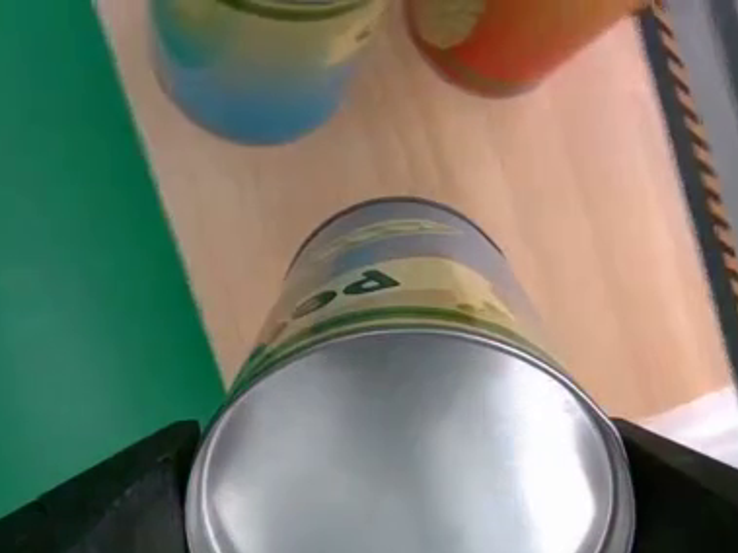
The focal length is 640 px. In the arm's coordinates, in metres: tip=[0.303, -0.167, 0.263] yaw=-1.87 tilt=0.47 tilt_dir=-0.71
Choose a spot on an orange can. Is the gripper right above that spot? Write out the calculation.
Orange can: at (495, 41)
Where the gripper would land: (417, 460)
Error right in the picture ≈ 0.050 m
Error up in the picture ≈ 0.124 m
Picture right, in the arm's axes = (cos(yaw), sin(yaw)) = (cos(-1.87), sin(-1.87)) = (-0.295, -0.956)
Picture up, in the arm's axes = (-sin(yaw), cos(yaw)) = (0.956, -0.295)
Move = error right × picture right + error up × picture up = 0.050 × (-0.295, -0.956) + 0.124 × (0.956, -0.295) = (0.104, -0.084) m
Goal = tip + move = (0.303, -0.167) + (0.104, -0.084) = (0.407, -0.251) m
Length of the move = √(0.104² + (-0.084)²) = 0.134 m
Lined up (within 0.02 m)? 0.134 ≥ 0.02, so no
